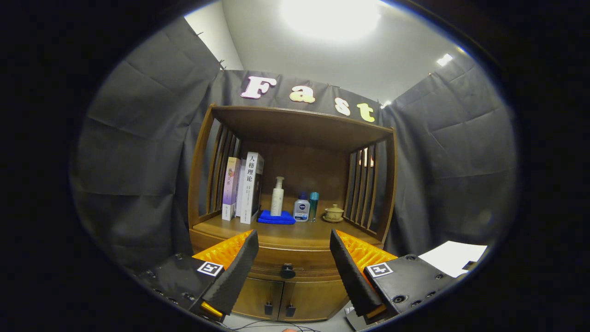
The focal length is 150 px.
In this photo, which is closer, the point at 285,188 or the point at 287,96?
the point at 285,188

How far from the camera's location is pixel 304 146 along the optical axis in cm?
72.0

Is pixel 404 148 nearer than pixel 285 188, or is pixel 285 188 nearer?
pixel 285 188

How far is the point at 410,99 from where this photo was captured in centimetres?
108.7

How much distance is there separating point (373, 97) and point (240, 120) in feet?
5.831

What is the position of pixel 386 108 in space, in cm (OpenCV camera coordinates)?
(104.3, -86.8, 141.1)

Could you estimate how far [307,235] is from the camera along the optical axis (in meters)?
0.416

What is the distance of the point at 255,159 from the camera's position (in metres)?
0.475

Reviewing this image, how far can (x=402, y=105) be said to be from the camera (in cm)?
120.8

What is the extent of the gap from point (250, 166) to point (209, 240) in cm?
28.7

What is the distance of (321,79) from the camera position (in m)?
1.512

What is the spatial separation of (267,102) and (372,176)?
3.446 ft

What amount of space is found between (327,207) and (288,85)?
1.272 meters

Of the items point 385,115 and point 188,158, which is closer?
point 188,158

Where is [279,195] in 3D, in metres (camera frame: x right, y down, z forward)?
(-0.072, 0.104, 0.569)

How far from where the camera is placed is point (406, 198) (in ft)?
2.999

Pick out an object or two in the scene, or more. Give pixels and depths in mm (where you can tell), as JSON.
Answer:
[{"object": "white pump bottle", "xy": [277, 197], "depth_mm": 566}, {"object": "white sheet", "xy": [454, 257]}, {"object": "lidded tea cup", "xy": [333, 213], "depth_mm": 592}, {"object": "wooden cabinet", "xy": [295, 285]}, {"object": "small white bottle", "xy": [301, 209], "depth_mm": 563}, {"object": "countertop", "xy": [299, 233], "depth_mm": 433}]

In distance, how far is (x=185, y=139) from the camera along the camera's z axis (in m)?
0.772
